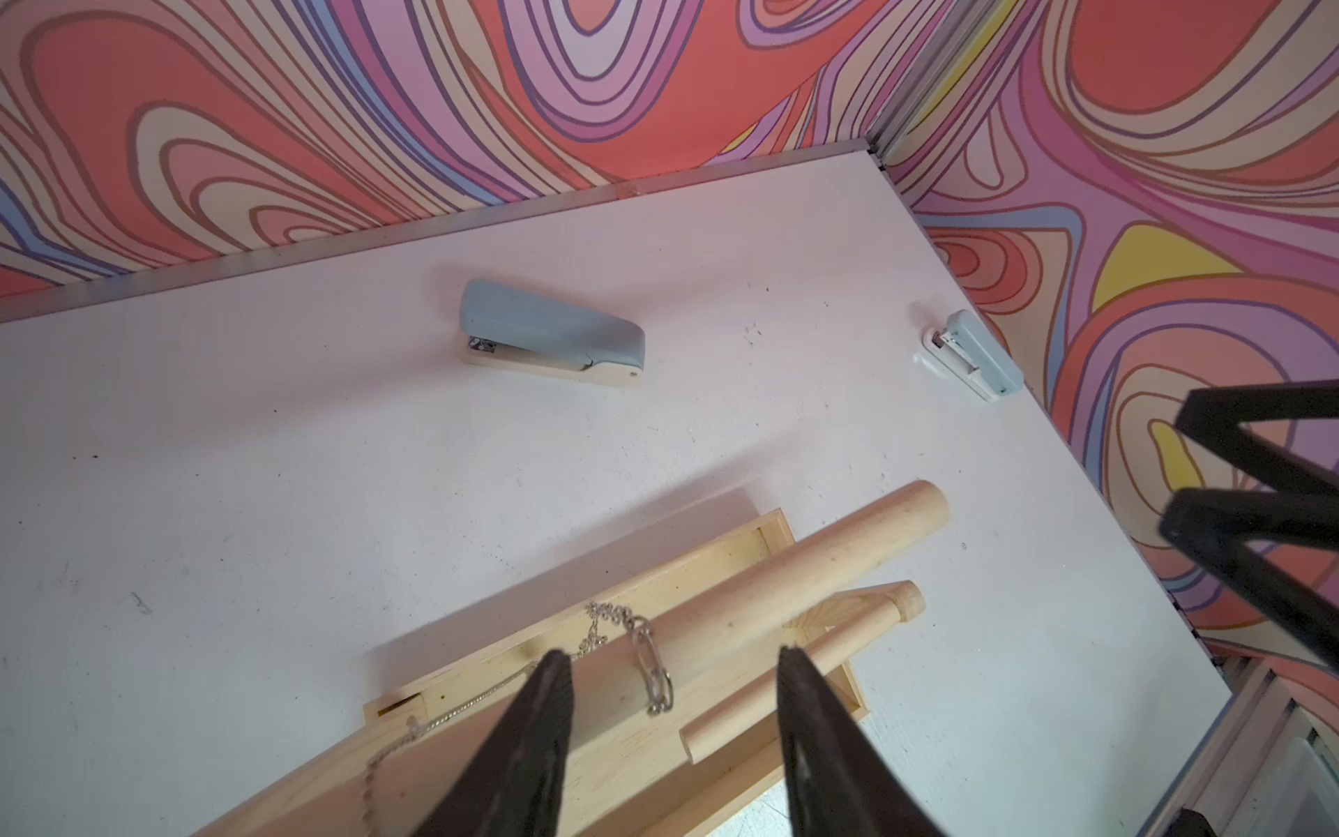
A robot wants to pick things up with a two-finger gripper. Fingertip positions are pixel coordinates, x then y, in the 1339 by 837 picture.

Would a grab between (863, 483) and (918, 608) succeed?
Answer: No

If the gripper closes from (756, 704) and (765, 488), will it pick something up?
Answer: Yes

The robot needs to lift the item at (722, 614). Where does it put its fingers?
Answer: [[730, 531], [782, 649]]

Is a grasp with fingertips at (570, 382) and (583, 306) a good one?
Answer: Yes

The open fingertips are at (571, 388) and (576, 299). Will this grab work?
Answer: Yes

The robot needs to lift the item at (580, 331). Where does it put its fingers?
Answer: [[548, 379], [562, 298]]

